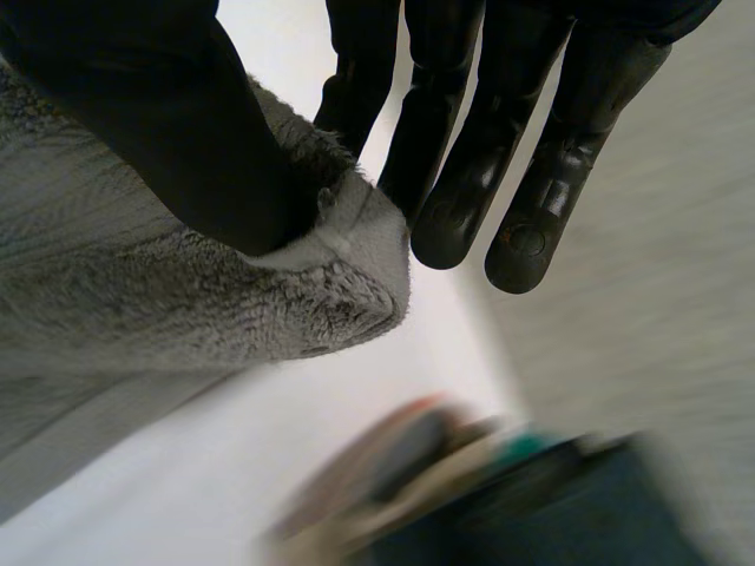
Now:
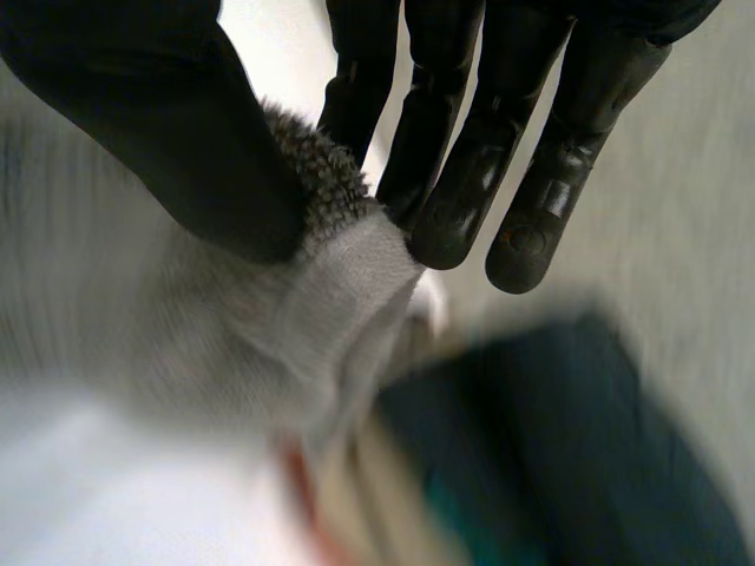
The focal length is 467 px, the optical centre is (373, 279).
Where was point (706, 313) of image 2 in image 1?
out of view
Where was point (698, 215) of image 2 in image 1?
out of view
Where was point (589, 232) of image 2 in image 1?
[735, 331]
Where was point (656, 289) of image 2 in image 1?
out of view
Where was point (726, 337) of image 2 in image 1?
out of view
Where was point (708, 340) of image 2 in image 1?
out of view
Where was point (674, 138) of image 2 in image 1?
out of view
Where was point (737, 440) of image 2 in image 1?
out of view
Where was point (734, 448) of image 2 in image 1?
out of view
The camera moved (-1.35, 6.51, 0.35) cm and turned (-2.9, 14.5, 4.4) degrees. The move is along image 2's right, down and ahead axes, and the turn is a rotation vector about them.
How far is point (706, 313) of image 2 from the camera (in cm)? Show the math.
Match in image 1: out of view, so can't triangulate
Estimated depth ≈ 59.5 cm
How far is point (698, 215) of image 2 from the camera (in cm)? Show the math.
Match in image 1: out of view, so can't triangulate
Estimated depth ≈ 56.0 cm
